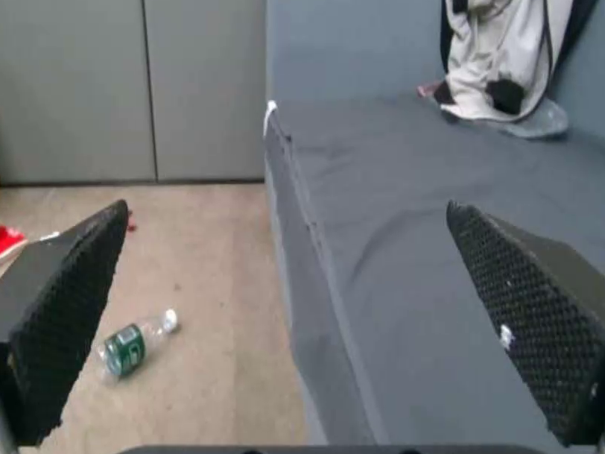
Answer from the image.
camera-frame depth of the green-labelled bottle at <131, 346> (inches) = 27.3
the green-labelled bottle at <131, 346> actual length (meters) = 0.168
